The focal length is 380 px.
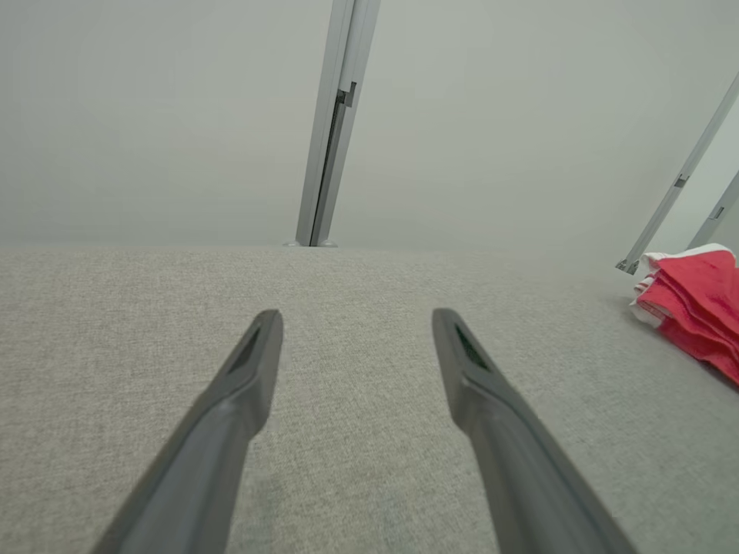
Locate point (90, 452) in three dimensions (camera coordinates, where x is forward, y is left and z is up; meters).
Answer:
(0.136, 0.107, -0.067)

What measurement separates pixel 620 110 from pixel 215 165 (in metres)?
0.875

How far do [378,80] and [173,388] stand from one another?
1.929ft

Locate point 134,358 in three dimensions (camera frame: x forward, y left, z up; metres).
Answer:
(0.182, 0.118, -0.041)

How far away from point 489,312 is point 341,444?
0.617ft

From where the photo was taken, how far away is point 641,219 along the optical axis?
3.660ft

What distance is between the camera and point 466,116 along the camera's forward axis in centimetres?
71.2

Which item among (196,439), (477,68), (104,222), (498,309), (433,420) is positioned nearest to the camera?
(196,439)

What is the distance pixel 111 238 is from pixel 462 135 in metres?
0.620

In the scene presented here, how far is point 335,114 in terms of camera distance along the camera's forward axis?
0.618 meters

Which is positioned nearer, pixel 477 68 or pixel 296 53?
pixel 296 53

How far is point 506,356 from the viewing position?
0.839ft

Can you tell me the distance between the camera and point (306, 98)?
57.8cm

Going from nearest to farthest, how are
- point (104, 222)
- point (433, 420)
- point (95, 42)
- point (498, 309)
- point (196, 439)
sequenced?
point (196, 439)
point (433, 420)
point (498, 309)
point (95, 42)
point (104, 222)

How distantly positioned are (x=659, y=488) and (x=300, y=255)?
289 millimetres

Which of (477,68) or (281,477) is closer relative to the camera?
(281,477)

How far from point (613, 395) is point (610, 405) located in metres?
0.015

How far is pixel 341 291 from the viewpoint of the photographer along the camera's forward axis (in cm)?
29.0

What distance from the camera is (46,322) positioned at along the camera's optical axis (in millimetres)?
193

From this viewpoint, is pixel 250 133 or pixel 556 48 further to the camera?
pixel 556 48

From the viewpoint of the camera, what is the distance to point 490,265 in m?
0.420

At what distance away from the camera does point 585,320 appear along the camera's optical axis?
1.117 feet

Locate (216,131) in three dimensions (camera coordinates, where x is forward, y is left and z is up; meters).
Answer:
(0.542, 0.220, 0.208)
